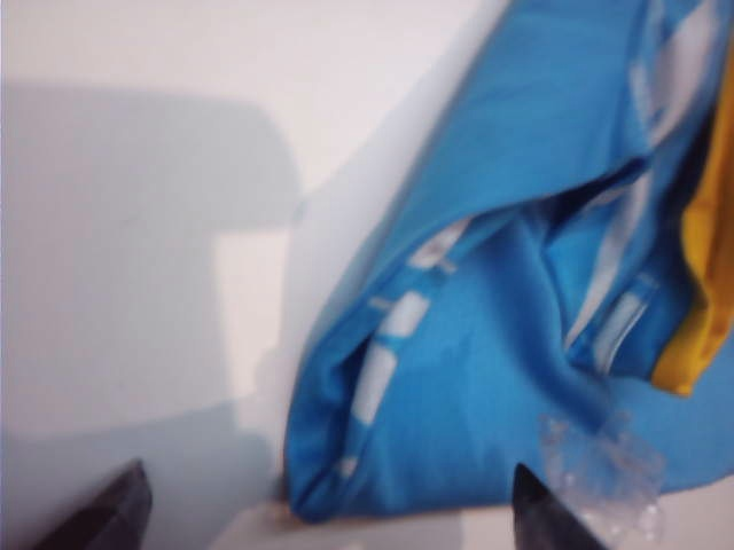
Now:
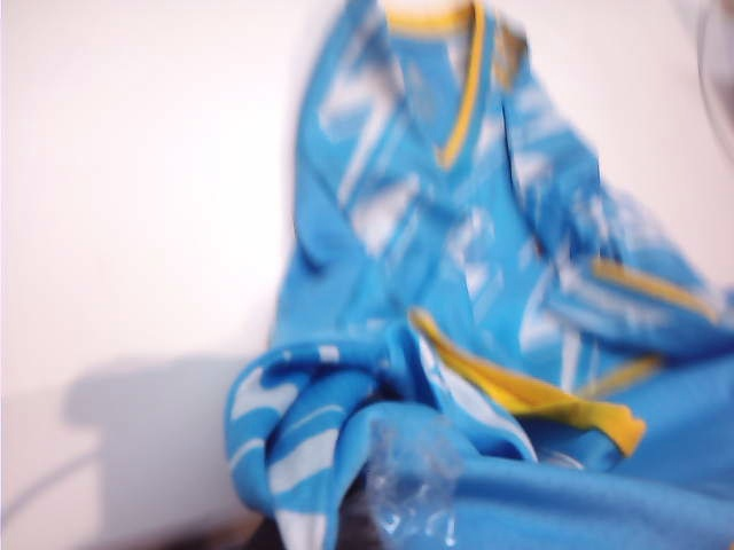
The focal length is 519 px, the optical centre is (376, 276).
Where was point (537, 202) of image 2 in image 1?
out of view
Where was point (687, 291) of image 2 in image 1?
out of view
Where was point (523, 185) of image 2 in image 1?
out of view
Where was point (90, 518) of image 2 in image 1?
out of view
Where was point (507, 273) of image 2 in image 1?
out of view
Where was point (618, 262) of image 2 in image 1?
out of view
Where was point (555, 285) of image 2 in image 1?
out of view
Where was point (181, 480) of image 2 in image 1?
out of view
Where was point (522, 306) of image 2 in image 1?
out of view
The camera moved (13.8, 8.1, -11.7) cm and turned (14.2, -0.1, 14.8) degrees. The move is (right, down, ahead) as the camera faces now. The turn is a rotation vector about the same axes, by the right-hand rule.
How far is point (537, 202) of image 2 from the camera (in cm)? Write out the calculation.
Same point in image 1: out of view, so can't triangulate
Estimated depth ≈ 37.7 cm
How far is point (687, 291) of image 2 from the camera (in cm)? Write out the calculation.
Same point in image 1: out of view, so can't triangulate
Estimated depth ≈ 37.6 cm
